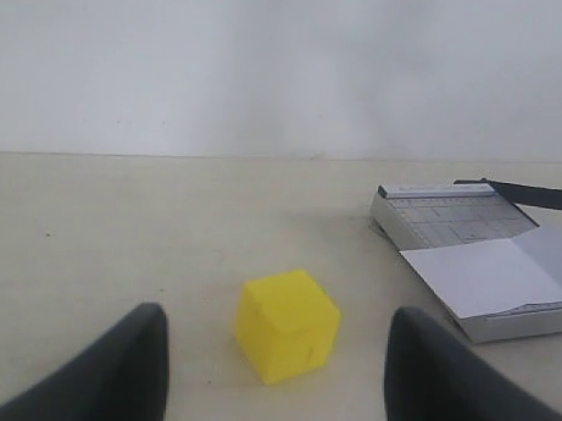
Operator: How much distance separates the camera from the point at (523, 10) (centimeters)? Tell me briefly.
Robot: In camera coordinates, the point at (523, 10) has a depth of 79.4 centimeters.
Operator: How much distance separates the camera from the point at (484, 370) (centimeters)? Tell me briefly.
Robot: In camera coordinates, the point at (484, 370) has a depth of 8.9 centimeters.
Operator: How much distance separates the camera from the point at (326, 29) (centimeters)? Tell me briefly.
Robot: In camera coordinates, the point at (326, 29) has a depth of 72.2 centimeters.
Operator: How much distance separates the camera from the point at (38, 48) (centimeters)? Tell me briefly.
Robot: In camera coordinates, the point at (38, 48) has a depth of 63.7 centimeters.
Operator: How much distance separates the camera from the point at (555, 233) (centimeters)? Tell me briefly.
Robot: In camera coordinates, the point at (555, 233) has a depth of 68.7 centimeters.
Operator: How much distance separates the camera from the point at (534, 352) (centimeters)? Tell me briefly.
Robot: In camera coordinates, the point at (534, 352) has a depth of 57.6 centimeters.
